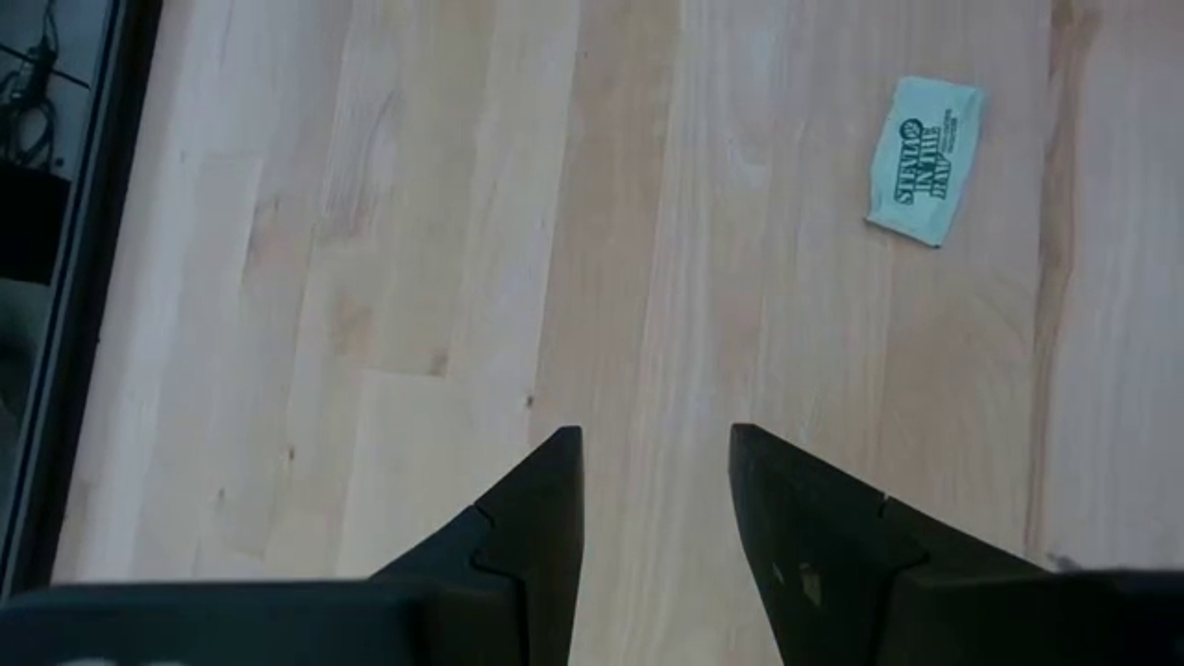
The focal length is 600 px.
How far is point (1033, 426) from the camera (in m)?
0.203
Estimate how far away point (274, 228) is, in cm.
32.9
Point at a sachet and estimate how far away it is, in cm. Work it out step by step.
Pixel: (920, 158)
Opposite edges: (901, 232), (946, 81)
Apparent size = sqrt((946 - 901)**2 + (232 - 81)**2) = 158 px
Actual size ~ 5.9 cm
Distance from the camera = focal length * actual size / apparent size = 600 * 5.9 / 158 = 22.4 cm
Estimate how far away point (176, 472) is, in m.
0.332
